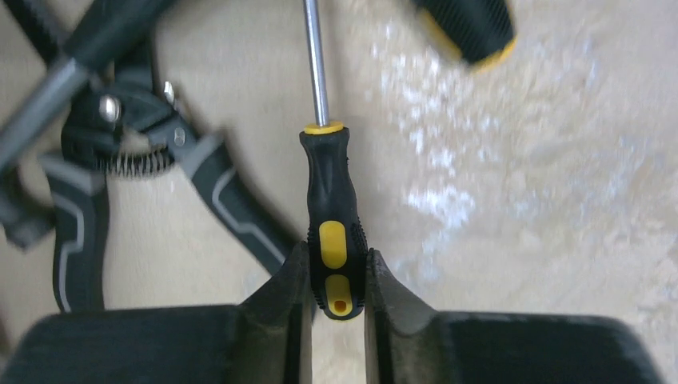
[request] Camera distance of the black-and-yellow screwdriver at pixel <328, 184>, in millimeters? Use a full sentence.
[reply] Along the camera's viewing axis, the black-and-yellow screwdriver at pixel <328, 184> is 128 millimeters out.
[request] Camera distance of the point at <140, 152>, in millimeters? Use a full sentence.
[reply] Along the camera's viewing axis, the point at <140, 152> is 137 millimeters out.
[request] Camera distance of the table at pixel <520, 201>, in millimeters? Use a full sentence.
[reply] Along the camera's viewing axis, the table at pixel <520, 201> is 158 millimeters out.
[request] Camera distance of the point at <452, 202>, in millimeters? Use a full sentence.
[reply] Along the camera's viewing axis, the point at <452, 202> is 157 millimeters out.
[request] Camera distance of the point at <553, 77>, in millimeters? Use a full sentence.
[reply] Along the camera's viewing axis, the point at <553, 77> is 136 millimeters out.
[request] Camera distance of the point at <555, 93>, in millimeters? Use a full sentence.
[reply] Along the camera's viewing axis, the point at <555, 93> is 138 millimeters out.
